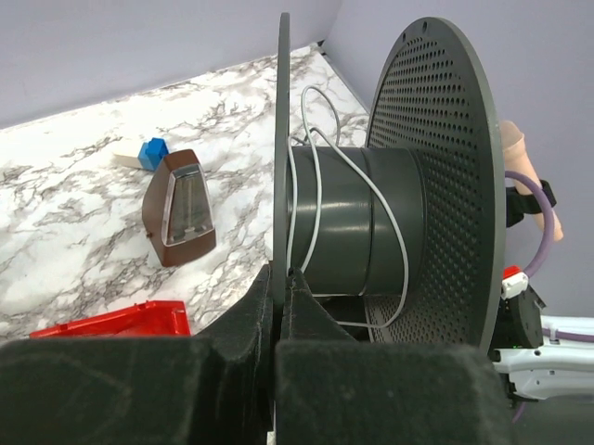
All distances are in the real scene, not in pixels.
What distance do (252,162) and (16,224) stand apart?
0.390m

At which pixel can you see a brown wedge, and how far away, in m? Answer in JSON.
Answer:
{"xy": [180, 209], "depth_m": 0.475}

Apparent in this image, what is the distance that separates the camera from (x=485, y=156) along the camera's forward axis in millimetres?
114

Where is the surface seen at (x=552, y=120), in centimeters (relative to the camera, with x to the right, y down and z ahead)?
(45.0, -19.0, 63.9)

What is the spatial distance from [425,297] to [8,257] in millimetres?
580

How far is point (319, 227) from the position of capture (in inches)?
6.16

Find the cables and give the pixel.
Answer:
[318,185]

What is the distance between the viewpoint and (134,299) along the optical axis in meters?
0.541

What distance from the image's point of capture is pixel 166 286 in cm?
56.4

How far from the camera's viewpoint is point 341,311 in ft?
1.139

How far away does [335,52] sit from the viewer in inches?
36.78

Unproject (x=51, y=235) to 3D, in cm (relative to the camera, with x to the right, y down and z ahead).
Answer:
(-36.9, 1.3, 53.5)

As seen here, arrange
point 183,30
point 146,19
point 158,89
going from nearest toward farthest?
point 146,19, point 183,30, point 158,89

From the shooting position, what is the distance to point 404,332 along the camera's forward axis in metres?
0.173

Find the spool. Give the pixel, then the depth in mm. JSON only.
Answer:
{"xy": [371, 222], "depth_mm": 160}

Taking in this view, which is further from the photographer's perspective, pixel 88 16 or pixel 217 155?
pixel 217 155

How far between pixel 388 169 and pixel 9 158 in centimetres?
63.0

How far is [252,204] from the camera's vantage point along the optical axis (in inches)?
26.44

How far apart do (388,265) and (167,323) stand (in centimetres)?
44.9

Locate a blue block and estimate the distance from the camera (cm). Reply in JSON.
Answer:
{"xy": [152, 153], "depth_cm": 57.6}

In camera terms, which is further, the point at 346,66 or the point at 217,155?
the point at 346,66
